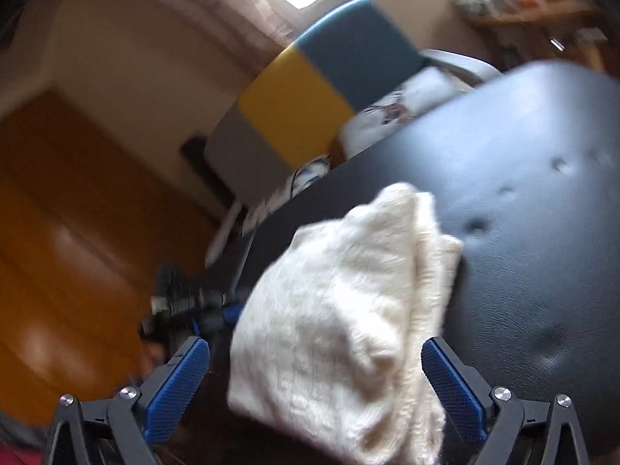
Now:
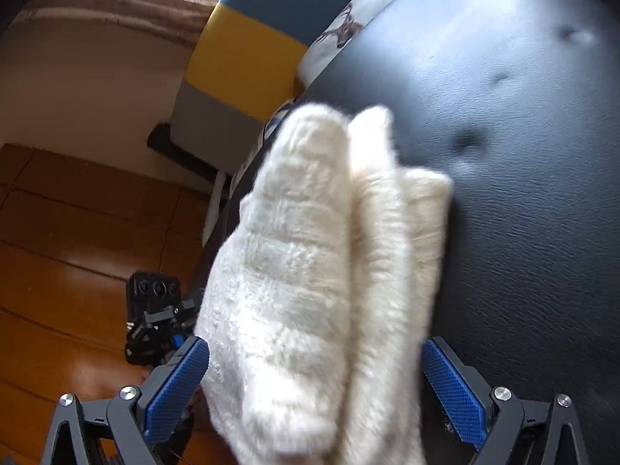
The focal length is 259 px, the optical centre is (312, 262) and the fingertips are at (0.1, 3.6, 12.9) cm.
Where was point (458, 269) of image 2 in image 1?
[460, 295]
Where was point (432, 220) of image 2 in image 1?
[449, 262]
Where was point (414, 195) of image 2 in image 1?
[445, 248]
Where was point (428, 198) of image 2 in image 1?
[450, 251]
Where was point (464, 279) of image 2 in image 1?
[464, 302]
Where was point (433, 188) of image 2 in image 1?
[454, 246]
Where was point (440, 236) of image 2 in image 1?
[453, 273]
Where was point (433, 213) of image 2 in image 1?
[452, 260]
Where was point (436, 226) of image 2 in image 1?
[451, 267]
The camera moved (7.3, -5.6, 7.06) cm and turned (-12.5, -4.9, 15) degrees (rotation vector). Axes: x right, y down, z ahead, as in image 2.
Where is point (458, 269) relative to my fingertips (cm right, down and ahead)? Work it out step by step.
In image 1: (460, 295)
Lens distortion: large, but it mostly cancels out here
Corrected for the turn = (460, 295) rotated by (12.5, 4.9, -15) degrees = (489, 194)
Disparity in y = 194 − 269 = -75 px
Pixels from centre = 194 − 262 = -68 px
Depth = (focal length × move down − pixels from centre × move ahead) ÷ disparity = (259 × (-5.6) − (-68) × 7.06) ÷ (-75) = (-1450.4 − (-480.08)) ÷ (-75) = -970.32 ÷ (-75) = 12.9 cm
Right of the camera ≈ 8.2 cm
Down from the camera ≈ 0.4 cm
From the fingertips = (right, down, depth) − fingertips = (8.2, 0.4, 12.9) − (0.1, 3.6, 12.9) = (8.1, -3.2, 0.0) cm
Between the fingers? no
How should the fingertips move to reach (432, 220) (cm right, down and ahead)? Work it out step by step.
In image 1: (449, 262)
Lens distortion: large, but it mostly cancels out here
Corrected for the turn = (449, 262) rotated by (12.5, 4.9, -15) degrees = (472, 161)
Disparity in y = 161 − 220 = -59 px
Pixels from centre = 161 − 262 = -101 px
Depth = (focal length × move down − pixels from centre × move ahead) ÷ disparity = (259 × (-5.6) − (-101) × 7.06) ÷ (-59) = (-1450.4 − (-713.06)) ÷ (-59) = -737.34 ÷ (-59) = 12.5 cm
Right of the camera ≈ 6.3 cm
Down from the camera ≈ -2.2 cm
From the fingertips = (right, down, depth) − fingertips = (6.3, -2.2, 12.5) − (0.1, 3.6, 12.9) = (6.2, -5.8, -0.4) cm
Between the fingers? no
